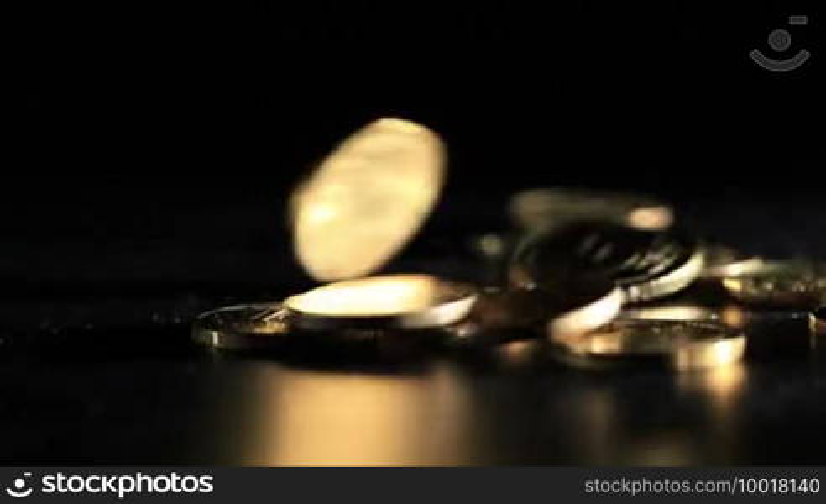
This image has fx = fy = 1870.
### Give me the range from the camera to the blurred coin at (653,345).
Roughly 23.5 cm.

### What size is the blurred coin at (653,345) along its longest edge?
Roughly 2.4 cm.

